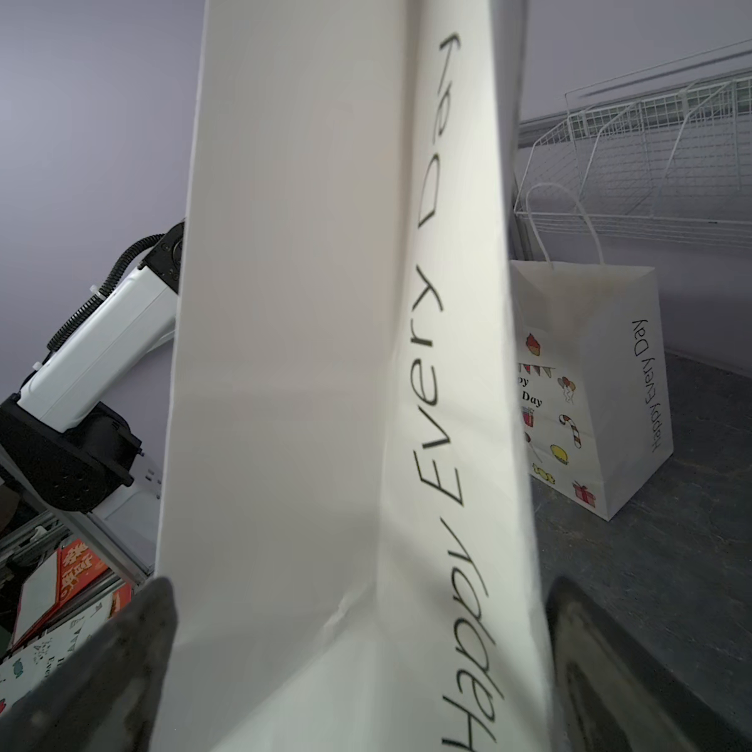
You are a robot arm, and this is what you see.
The bag at x=568, y=374 sits 43.8 centimetres from the gripper's fingertips.
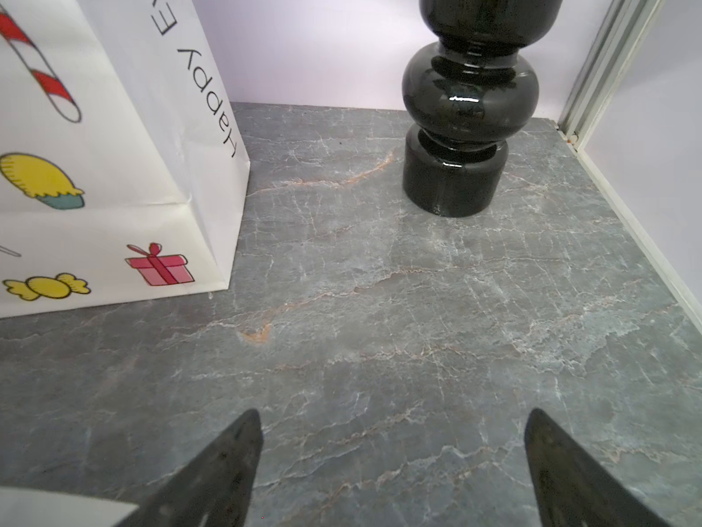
The bag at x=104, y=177 sits 16.2 centimetres from the gripper's fingertips.
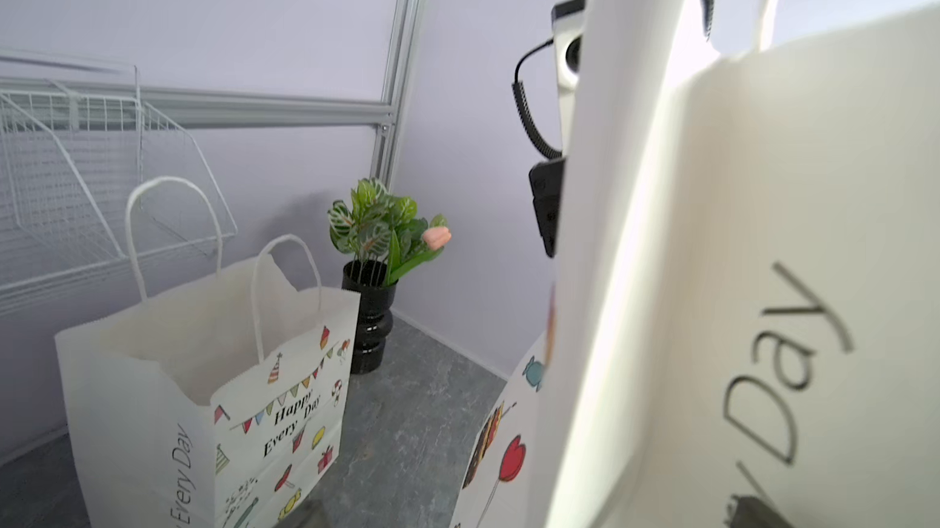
The bag at x=203, y=425 sits 34.7 centimetres from the gripper's fingertips.
